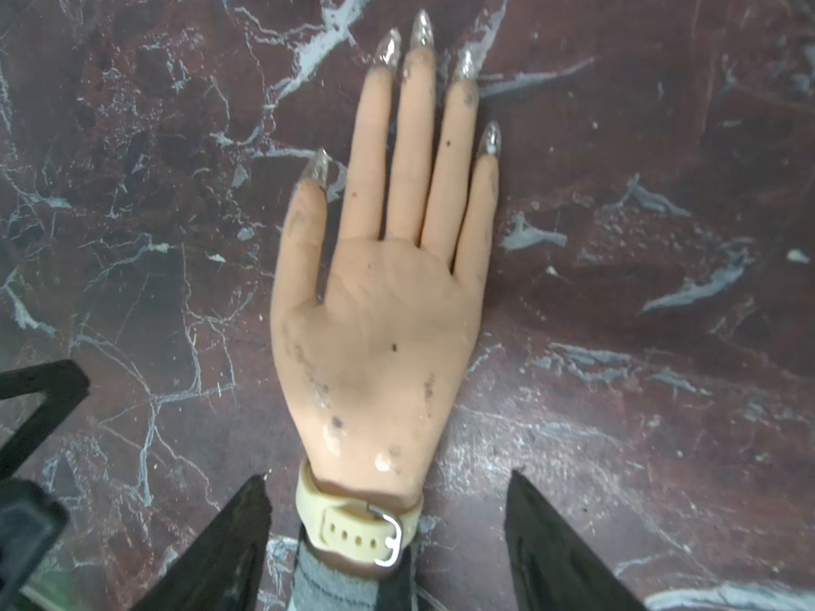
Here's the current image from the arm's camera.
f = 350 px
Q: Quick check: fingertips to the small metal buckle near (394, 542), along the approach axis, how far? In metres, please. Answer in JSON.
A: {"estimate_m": 0.018}
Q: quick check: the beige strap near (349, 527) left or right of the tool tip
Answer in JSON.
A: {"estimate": "left"}
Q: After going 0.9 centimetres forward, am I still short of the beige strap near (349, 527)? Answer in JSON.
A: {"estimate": true}
